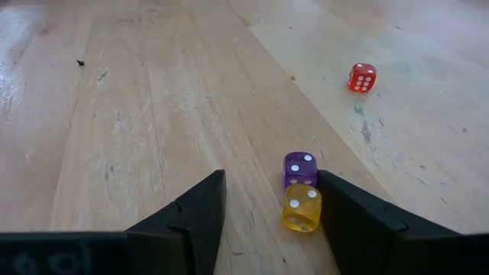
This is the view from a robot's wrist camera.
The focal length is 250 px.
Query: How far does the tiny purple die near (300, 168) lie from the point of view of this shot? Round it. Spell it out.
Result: four inches
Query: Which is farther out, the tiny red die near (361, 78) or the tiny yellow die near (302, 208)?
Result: the tiny red die
